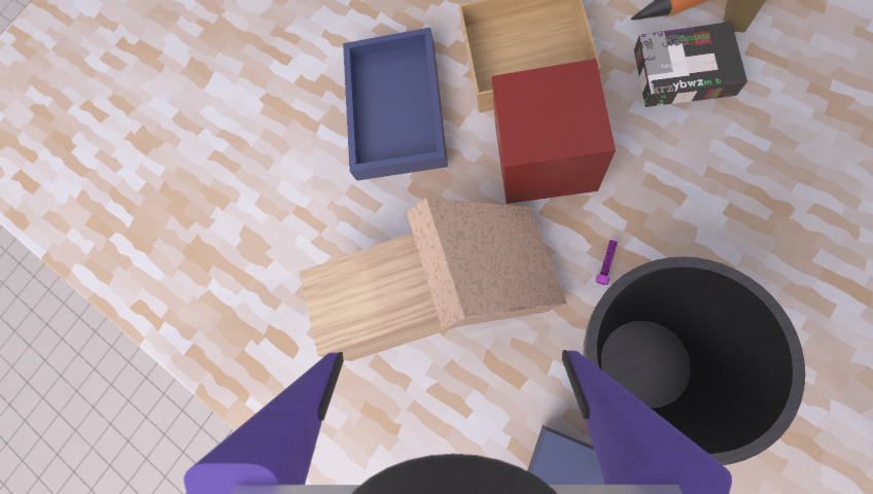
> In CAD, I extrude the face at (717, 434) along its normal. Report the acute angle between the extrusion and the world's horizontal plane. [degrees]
8 degrees
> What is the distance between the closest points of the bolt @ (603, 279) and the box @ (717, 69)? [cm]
10 centimetres
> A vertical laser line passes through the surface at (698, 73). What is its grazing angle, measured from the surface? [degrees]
90 degrees
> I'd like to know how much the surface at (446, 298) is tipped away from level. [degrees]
41 degrees
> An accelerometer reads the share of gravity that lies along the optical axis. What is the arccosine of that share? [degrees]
18 degrees
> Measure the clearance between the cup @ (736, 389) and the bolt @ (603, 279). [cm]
2 centimetres
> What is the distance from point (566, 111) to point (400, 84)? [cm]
13 centimetres
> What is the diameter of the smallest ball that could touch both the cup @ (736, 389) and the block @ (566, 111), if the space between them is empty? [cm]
7 centimetres
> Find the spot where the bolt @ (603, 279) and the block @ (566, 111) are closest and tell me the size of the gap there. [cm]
3 centimetres
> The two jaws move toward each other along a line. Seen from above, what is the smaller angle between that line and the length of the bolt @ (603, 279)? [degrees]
70 degrees
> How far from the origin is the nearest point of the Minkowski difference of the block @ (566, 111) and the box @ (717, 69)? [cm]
4 centimetres
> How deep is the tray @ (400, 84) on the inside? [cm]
1 centimetre
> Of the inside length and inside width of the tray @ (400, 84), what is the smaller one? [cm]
5 centimetres
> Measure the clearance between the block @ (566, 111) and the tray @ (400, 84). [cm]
3 centimetres
